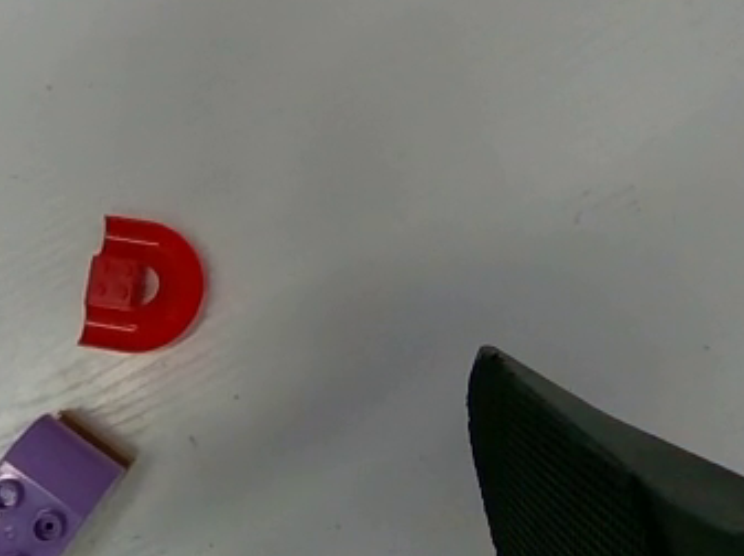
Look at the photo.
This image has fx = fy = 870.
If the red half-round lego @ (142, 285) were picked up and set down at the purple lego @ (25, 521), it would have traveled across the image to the left.
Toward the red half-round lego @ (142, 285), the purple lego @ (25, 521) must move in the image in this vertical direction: up.
